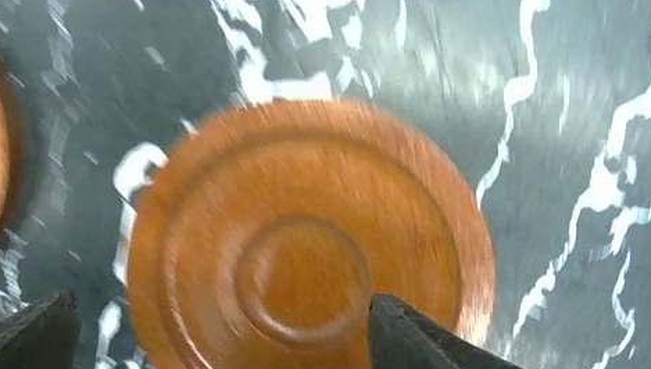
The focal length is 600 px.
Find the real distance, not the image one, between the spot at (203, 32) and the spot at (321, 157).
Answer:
0.053 m
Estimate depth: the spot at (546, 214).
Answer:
0.181 m
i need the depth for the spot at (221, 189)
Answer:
0.178 m
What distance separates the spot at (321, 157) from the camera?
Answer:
0.175 m
